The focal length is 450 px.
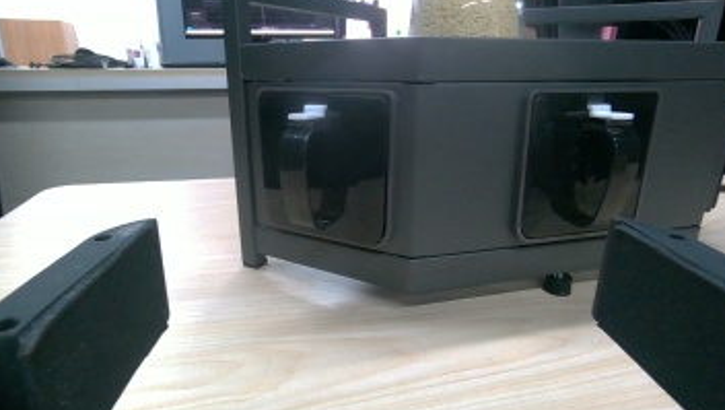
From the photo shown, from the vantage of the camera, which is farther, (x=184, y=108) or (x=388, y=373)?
(x=184, y=108)

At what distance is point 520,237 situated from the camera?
0.267 metres

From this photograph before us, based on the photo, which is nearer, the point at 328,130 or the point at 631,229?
the point at 631,229

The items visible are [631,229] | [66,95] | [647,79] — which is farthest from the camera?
[66,95]

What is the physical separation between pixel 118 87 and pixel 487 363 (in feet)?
4.973

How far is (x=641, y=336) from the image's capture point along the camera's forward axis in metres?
0.087

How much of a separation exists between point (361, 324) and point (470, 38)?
0.160m

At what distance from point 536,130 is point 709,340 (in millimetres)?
191

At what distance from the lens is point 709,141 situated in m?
0.295

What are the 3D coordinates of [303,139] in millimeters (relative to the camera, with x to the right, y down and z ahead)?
(-31, -35, 234)

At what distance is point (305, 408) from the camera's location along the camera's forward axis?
181 mm

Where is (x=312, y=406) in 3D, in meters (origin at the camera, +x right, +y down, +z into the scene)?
(-0.021, 0.083, 0.183)

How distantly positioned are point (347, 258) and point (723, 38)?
1515 millimetres

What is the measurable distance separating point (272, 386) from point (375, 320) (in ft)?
0.251

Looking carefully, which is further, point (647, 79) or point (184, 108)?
point (184, 108)

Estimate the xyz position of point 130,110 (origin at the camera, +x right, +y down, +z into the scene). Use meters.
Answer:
(-0.778, -0.318, 1.446)

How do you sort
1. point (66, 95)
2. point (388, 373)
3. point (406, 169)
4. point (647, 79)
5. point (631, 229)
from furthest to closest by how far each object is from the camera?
point (66, 95)
point (647, 79)
point (406, 169)
point (388, 373)
point (631, 229)

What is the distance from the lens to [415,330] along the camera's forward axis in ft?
0.798

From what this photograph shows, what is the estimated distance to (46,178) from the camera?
4.693 ft

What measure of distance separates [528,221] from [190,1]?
1793 mm

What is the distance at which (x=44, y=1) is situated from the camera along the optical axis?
3.262m

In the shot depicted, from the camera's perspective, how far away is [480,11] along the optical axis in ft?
0.913

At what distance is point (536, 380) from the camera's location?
0.677ft
